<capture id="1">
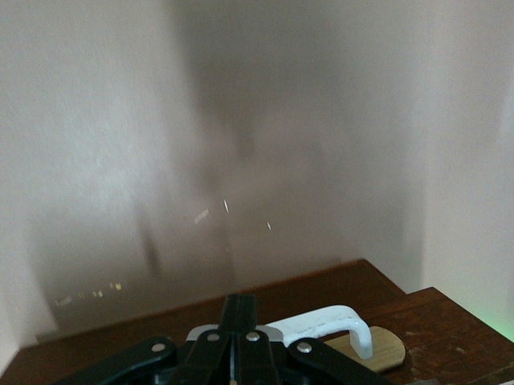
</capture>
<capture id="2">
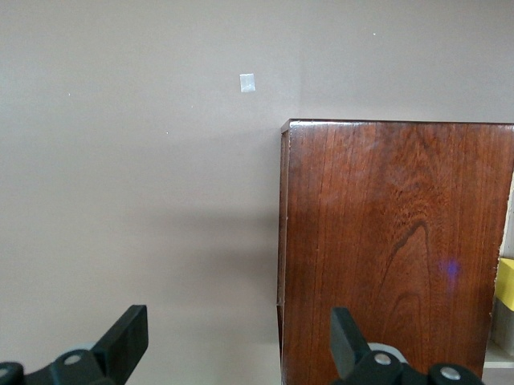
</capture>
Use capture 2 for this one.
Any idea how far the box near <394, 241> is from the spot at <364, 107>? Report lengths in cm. 27.3 cm
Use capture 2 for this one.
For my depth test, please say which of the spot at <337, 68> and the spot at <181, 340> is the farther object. The spot at <181, 340>
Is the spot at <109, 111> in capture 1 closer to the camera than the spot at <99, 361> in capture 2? No
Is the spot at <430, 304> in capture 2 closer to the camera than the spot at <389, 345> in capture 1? No
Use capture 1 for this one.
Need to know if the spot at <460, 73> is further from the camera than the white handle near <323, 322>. Yes
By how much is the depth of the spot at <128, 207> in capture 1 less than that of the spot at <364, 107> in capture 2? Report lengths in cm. 27.4 cm
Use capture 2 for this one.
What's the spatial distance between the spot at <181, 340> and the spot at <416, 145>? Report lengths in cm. 54.9 cm
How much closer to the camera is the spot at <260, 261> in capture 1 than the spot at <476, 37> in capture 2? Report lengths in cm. 20.7 cm
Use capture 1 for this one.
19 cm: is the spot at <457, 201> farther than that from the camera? Yes
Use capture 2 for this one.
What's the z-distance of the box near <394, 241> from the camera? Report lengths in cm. 36.4 cm
